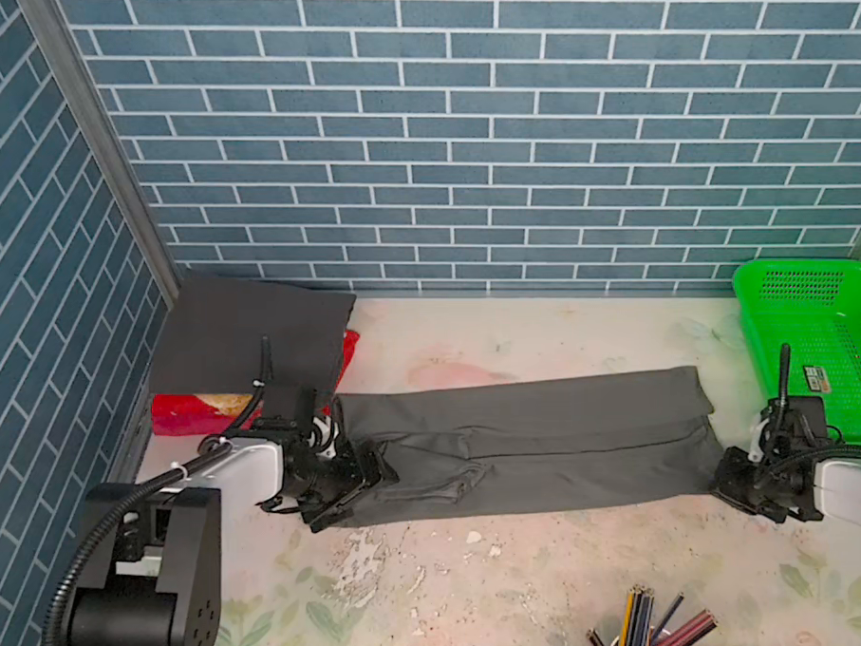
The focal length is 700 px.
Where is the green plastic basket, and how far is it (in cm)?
(853, 347), 116.4 cm
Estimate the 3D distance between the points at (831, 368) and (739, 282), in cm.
20.6
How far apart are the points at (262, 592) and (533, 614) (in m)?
0.348
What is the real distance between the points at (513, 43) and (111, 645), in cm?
81.1
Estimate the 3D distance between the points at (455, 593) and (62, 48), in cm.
86.2
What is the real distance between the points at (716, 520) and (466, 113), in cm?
67.0
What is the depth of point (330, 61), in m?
0.939
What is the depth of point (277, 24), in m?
0.904
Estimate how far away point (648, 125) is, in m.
1.020
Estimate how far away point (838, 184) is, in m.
1.101
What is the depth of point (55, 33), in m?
0.881
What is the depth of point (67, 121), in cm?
96.1
